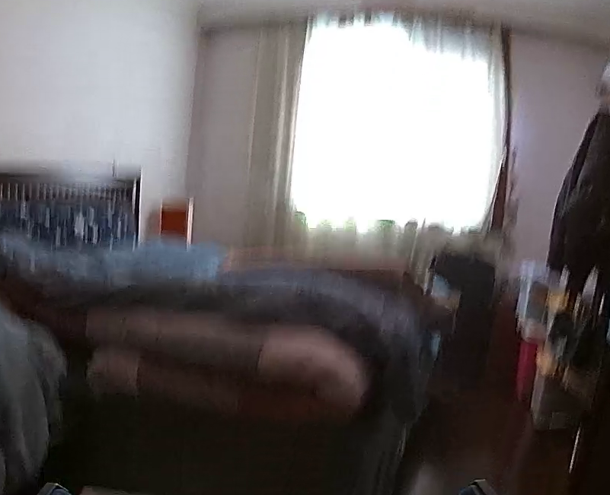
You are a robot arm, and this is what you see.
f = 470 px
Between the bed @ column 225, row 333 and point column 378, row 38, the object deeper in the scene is point column 378, row 38.
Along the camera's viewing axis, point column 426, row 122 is 3.2 metres out.
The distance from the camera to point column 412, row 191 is 3.2 metres.
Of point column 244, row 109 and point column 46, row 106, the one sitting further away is point column 244, row 109.
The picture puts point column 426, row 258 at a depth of 3.2 metres.
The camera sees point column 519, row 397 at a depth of 2.4 metres.
